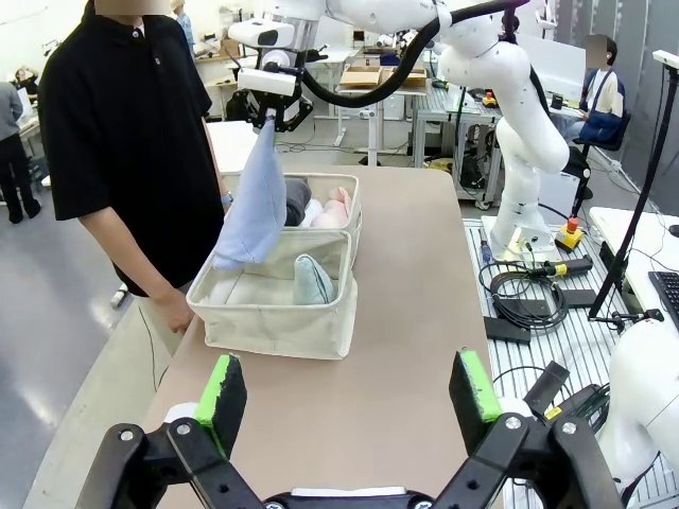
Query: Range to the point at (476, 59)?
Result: Approx. 0.676 metres.
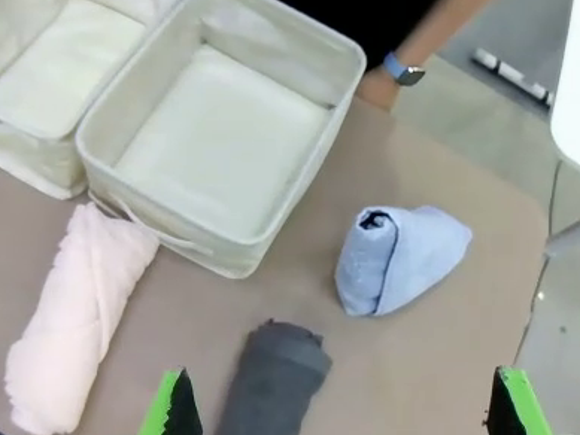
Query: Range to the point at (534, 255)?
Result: Approx. 0.709 metres.
